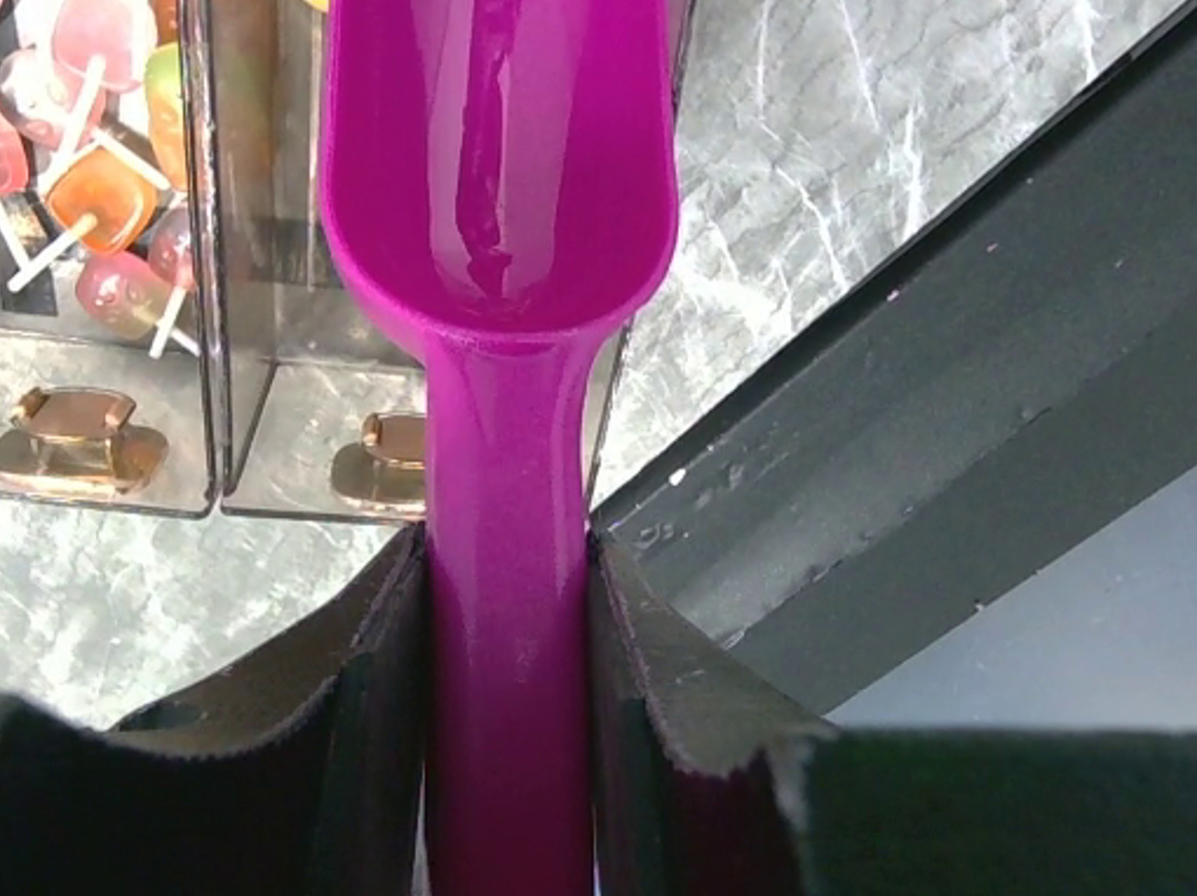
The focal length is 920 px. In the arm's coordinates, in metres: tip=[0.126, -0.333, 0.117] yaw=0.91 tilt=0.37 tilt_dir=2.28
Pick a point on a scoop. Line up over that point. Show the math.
Scoop: pixel (496, 120)
Going straight down, the gripper lands at: (516, 546)
Offset right in the picture: about -0.001 m
Offset up in the picture: about 0.061 m
Picture right, in the arm's axes = (cos(yaw), sin(yaw)) = (cos(0.91), sin(0.91)) = (0.614, 0.790)
Picture up, in the arm's axes = (-sin(yaw), cos(yaw)) = (-0.790, 0.614)
Move = offset right * picture right + offset up * picture up = -0.001 * (0.614, 0.790) + 0.061 * (-0.790, 0.614) = (-0.049, 0.037) m
Goal = tip + move = (0.126, -0.333) + (-0.049, 0.037) = (0.077, -0.296) m
Length of the move = sqrt((-0.049)^2 + 0.037^2) = 0.061 m
Lined up already (within 0.02 m)? 0.061 >= 0.02, so no
